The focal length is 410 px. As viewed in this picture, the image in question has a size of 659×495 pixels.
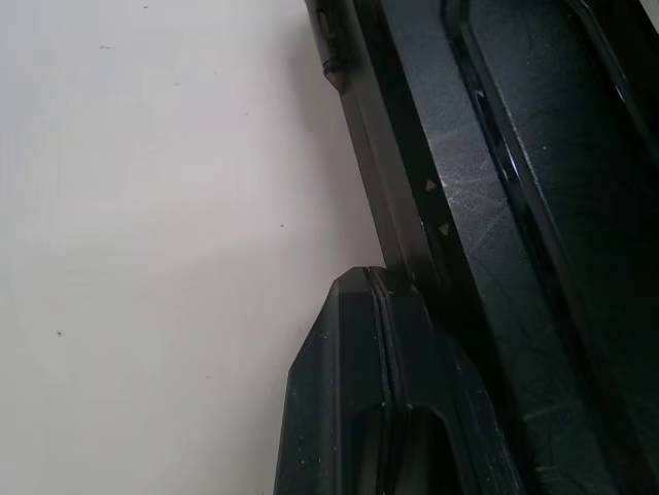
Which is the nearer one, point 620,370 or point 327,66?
point 620,370

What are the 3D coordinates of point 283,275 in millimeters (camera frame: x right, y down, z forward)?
(-12, 7, 104)

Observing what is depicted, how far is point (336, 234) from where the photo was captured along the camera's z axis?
0.108 m

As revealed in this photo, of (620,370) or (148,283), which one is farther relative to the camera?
(148,283)

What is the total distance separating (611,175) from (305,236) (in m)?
0.069

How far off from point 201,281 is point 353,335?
5.2cm

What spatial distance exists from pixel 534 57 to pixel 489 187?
36mm

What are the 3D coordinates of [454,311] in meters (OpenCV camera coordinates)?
(0.023, 0.011, 0.074)

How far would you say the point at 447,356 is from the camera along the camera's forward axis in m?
0.064

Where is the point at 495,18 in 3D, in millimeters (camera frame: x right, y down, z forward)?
(37, -52, 89)

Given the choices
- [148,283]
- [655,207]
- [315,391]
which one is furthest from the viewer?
[148,283]

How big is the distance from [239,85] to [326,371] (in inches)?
3.69

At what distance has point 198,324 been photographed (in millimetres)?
99

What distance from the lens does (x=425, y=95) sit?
0.263ft

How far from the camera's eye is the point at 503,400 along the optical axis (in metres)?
0.068

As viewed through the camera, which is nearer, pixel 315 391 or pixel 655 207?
pixel 315 391

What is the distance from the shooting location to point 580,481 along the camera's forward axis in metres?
0.063

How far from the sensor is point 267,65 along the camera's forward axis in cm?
12.4

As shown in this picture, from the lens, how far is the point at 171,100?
118 mm

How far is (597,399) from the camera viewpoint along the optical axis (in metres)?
0.068

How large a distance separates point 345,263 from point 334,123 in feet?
0.141

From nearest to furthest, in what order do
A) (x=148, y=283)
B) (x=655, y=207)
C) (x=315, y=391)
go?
(x=315, y=391)
(x=655, y=207)
(x=148, y=283)

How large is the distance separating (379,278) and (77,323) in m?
0.075
